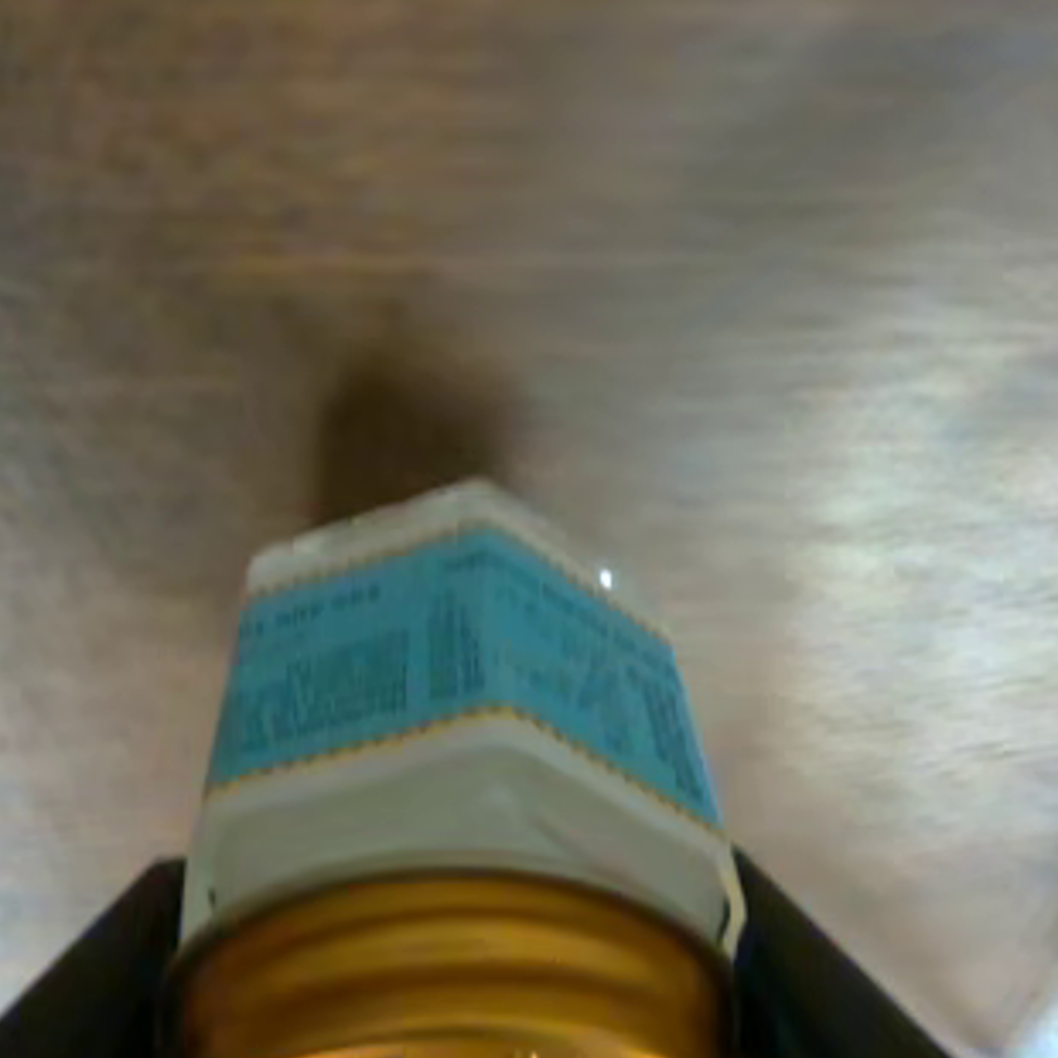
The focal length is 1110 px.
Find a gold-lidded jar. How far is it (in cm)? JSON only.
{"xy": [414, 998], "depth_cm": 6.4}
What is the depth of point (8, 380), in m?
0.10
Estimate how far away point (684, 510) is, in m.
0.12
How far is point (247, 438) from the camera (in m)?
0.11
